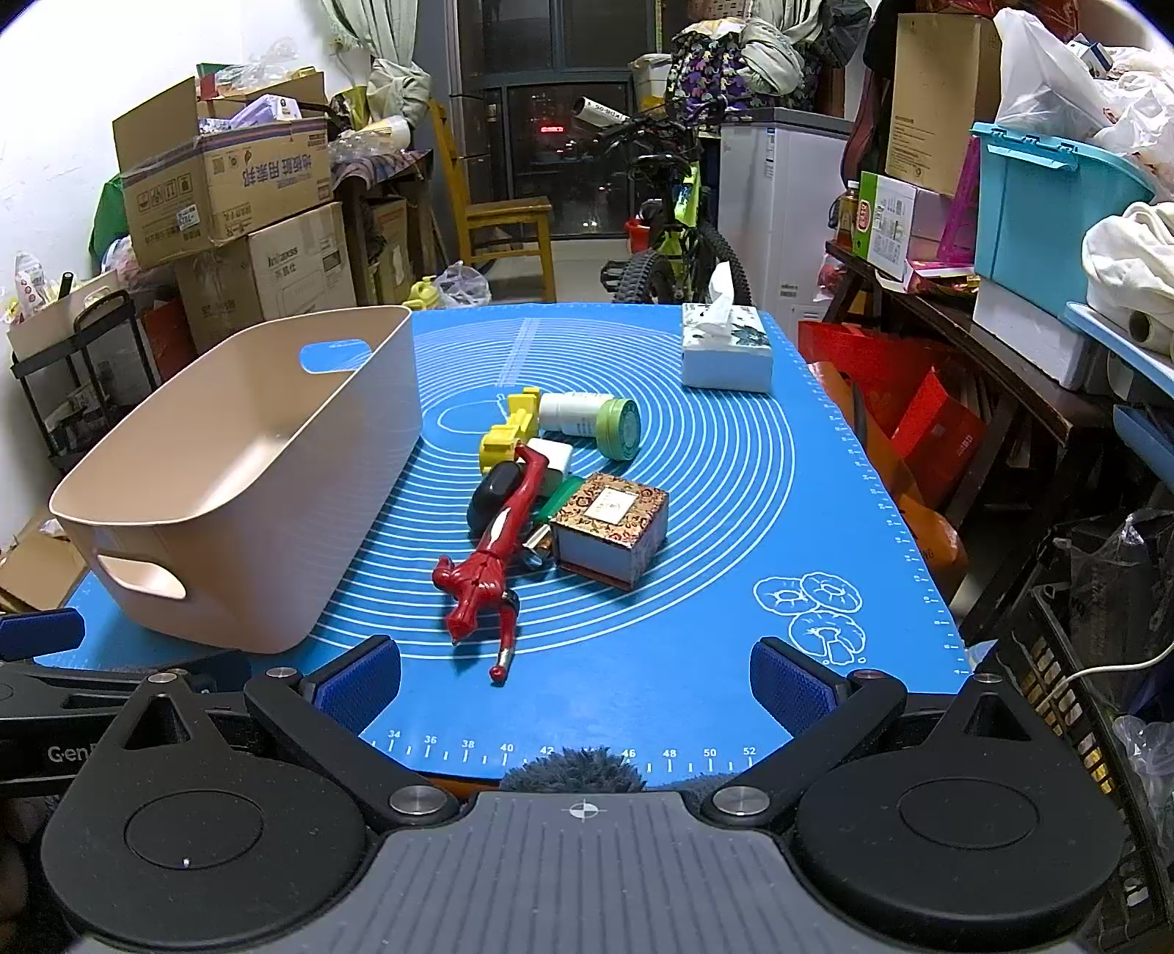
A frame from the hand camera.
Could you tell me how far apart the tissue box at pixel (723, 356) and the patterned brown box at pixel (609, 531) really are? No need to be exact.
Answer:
Between the tissue box at pixel (723, 356) and the patterned brown box at pixel (609, 531), the distance is 28cm.
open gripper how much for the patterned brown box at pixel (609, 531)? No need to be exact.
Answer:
The patterned brown box at pixel (609, 531) has a width of 7cm.
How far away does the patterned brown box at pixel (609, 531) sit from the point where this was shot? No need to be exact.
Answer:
From the viewpoint of this photo, the patterned brown box at pixel (609, 531) is 32cm away.
